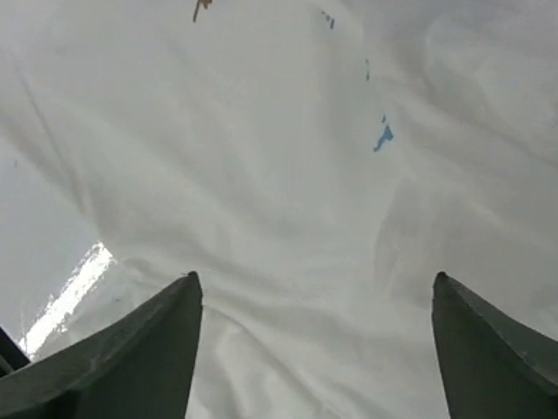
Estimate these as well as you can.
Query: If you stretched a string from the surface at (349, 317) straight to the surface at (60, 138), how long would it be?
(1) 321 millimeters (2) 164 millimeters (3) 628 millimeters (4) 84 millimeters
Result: 2
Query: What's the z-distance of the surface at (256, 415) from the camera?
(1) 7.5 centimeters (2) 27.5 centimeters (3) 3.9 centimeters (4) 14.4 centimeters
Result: 2
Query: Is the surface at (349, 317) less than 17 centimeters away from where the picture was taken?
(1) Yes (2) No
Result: 2
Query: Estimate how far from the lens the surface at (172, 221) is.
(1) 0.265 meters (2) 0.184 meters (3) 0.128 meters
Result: 1
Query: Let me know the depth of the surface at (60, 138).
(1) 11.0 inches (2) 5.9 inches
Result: 1
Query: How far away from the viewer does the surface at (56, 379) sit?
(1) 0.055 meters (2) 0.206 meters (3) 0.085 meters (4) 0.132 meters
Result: 3
